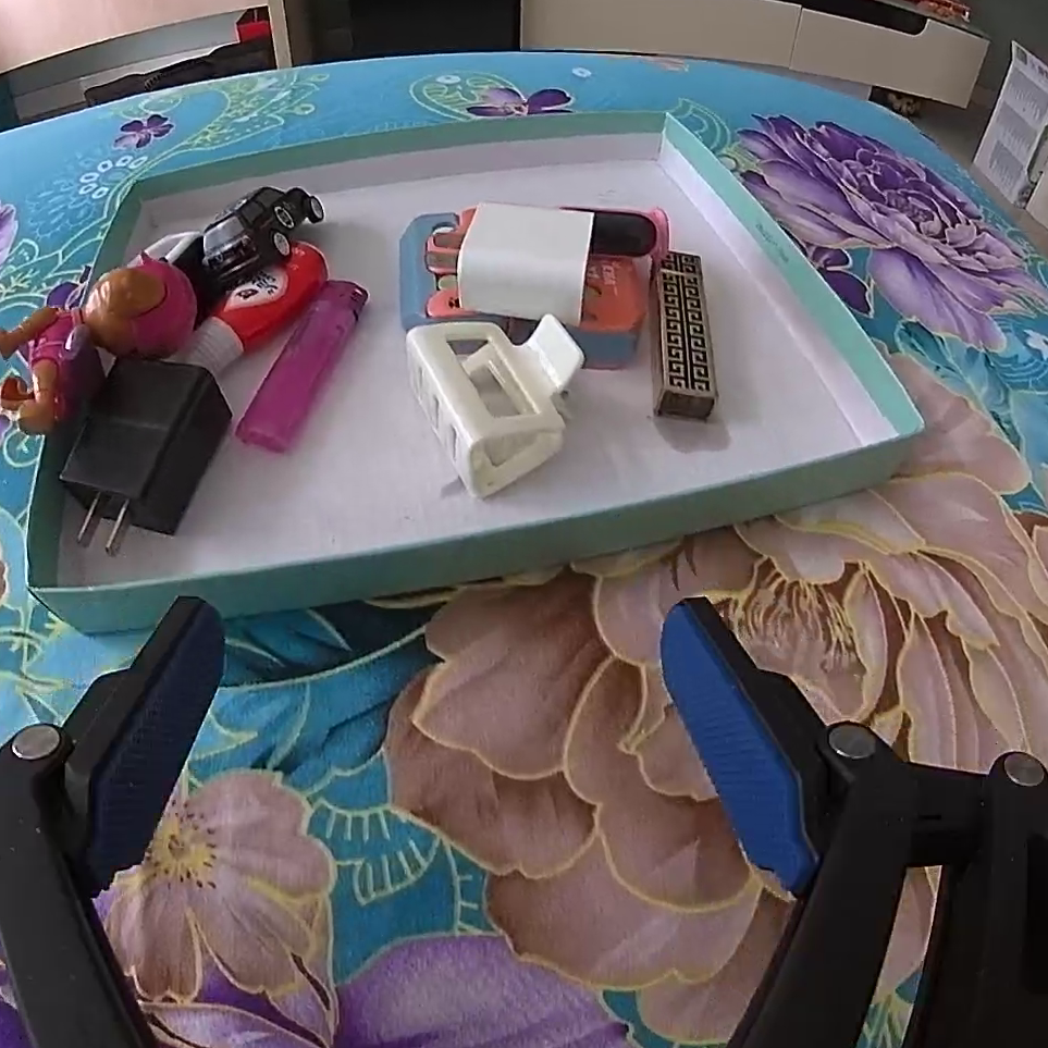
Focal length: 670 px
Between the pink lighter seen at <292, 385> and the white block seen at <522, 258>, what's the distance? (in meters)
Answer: From the pink lighter seen at <292, 385> to the white block seen at <522, 258> it is 0.092 meters.
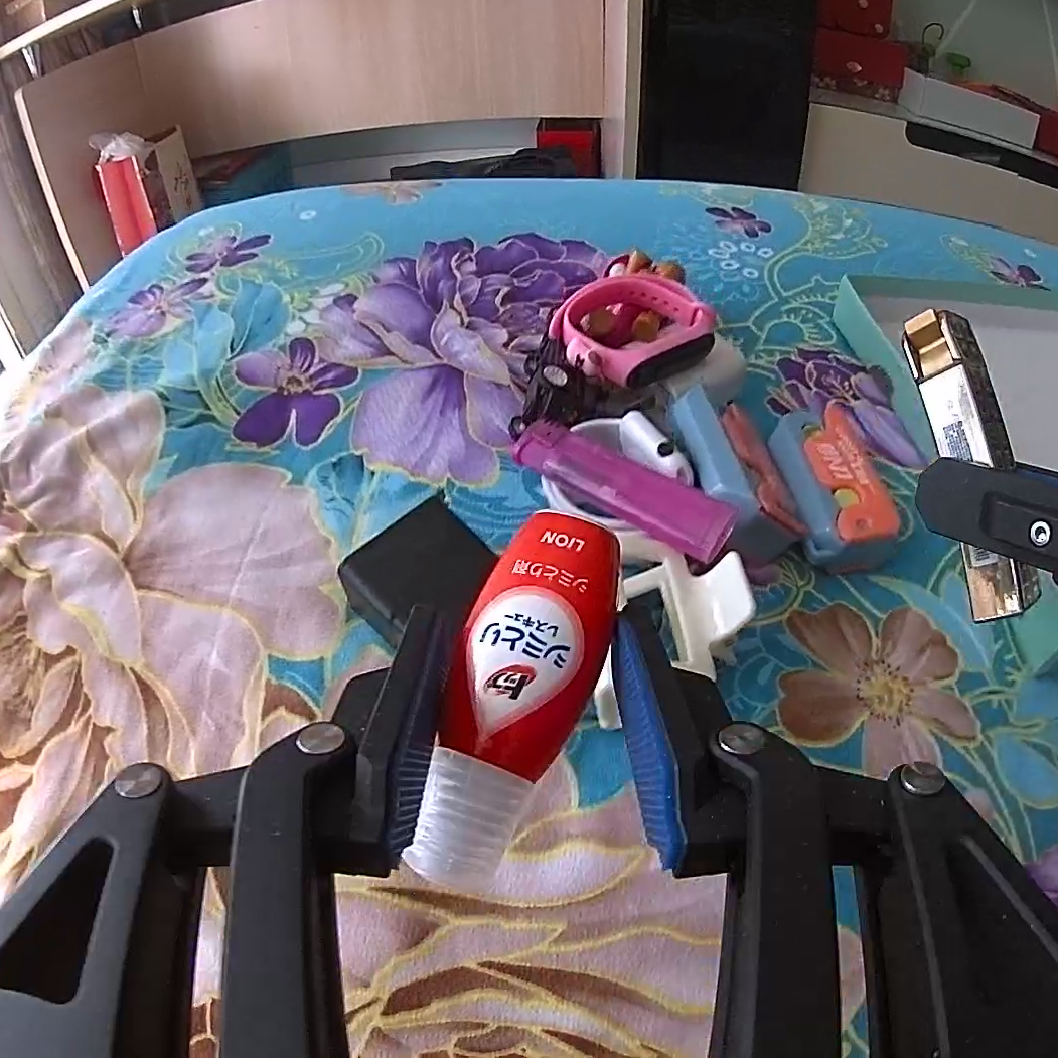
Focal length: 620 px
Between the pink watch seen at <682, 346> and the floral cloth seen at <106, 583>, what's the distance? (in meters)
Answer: From the pink watch seen at <682, 346> to the floral cloth seen at <106, 583> it is 0.250 meters.
